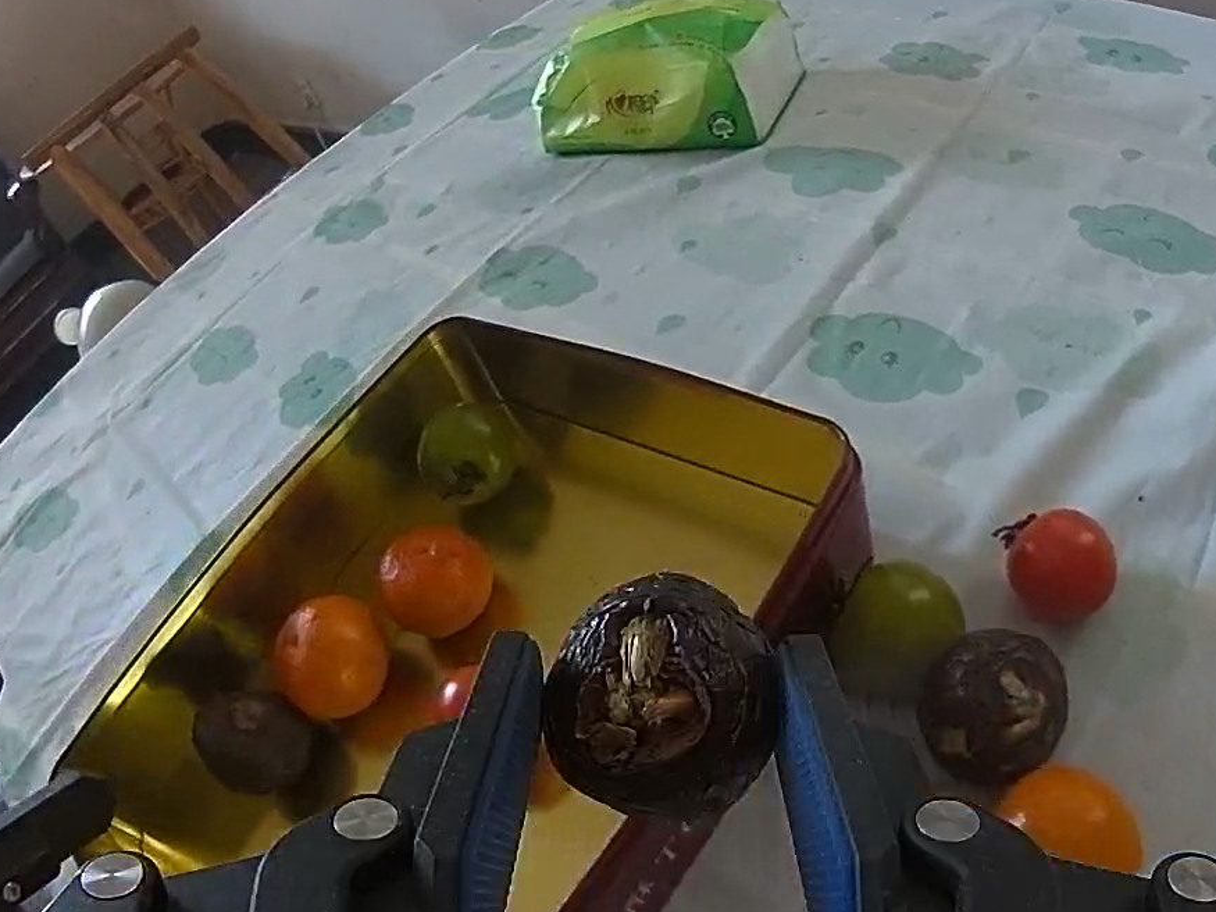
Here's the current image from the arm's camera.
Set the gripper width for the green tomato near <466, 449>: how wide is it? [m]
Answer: That'd be about 0.036 metres.
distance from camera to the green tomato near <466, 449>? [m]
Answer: The depth is 0.291 metres.
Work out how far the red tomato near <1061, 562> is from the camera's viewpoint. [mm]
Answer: About 207 millimetres.
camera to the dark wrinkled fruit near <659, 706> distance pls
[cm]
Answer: Maybe 10.8 centimetres.
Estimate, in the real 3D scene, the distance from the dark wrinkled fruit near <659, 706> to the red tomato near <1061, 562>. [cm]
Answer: My estimate is 14.7 centimetres.
